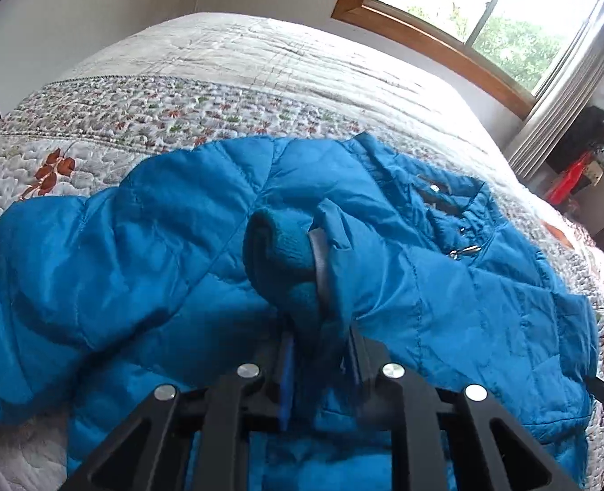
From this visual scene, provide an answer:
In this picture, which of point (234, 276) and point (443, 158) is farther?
point (443, 158)

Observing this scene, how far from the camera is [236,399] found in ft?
0.21

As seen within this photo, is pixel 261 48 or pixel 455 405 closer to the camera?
pixel 455 405

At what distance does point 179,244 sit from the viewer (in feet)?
0.49

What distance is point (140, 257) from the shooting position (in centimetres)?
13.5

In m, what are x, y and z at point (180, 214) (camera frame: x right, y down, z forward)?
(-0.077, -0.020, 0.159)

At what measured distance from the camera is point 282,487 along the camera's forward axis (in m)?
0.09

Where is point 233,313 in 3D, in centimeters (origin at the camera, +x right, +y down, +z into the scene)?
(-3.6, 3.5, 13.6)

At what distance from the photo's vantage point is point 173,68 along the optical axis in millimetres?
341

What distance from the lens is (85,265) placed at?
0.390 feet

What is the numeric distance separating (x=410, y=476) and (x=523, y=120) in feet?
7.21

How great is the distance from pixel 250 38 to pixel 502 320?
712mm

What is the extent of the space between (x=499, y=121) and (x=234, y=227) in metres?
2.03

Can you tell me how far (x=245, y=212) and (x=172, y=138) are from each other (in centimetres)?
14.7

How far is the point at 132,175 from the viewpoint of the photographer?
16.4 centimetres

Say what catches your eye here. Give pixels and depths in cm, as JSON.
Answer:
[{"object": "blue puffer jacket", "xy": [408, 273], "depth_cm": 16.0}]

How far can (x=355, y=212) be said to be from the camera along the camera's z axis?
0.20 metres

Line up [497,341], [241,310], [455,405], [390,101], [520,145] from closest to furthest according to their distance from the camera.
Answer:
1. [455,405]
2. [241,310]
3. [497,341]
4. [390,101]
5. [520,145]
